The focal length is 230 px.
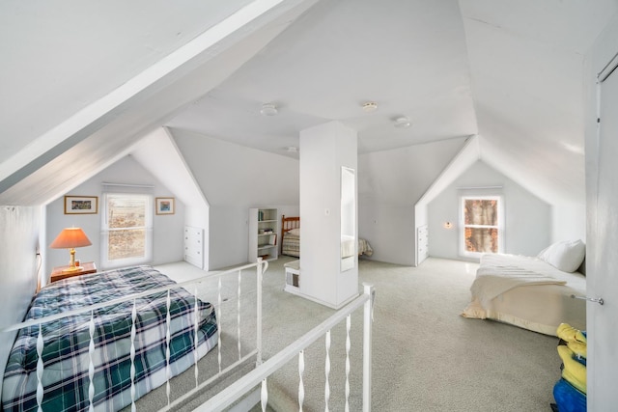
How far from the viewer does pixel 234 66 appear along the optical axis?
4.84ft

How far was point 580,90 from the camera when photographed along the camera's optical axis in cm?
129

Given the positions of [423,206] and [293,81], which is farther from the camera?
[423,206]

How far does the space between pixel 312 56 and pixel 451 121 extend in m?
2.08

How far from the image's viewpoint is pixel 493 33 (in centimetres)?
127

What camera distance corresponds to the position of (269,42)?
1.50 metres

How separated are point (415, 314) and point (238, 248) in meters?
3.69

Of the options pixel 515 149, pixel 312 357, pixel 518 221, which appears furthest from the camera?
pixel 518 221

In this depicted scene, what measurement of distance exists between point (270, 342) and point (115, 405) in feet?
3.81

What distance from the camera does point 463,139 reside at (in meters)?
3.45

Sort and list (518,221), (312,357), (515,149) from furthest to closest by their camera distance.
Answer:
(518,221) > (515,149) > (312,357)

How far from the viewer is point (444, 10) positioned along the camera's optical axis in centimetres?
125

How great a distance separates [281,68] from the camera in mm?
1805

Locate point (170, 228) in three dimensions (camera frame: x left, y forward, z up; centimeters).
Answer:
(306, 515, -49)

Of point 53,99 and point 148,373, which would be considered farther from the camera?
point 148,373

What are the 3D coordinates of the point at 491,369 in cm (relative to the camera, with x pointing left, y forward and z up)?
(-149, 192, -134)

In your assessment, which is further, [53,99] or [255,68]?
[255,68]

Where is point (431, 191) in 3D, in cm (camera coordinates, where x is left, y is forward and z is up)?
(-252, 482, 30)

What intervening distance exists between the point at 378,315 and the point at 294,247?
3.14 metres

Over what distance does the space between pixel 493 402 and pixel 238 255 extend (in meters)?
4.56

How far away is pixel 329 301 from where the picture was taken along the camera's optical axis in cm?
300

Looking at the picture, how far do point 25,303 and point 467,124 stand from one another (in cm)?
484

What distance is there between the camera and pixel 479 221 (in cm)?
535
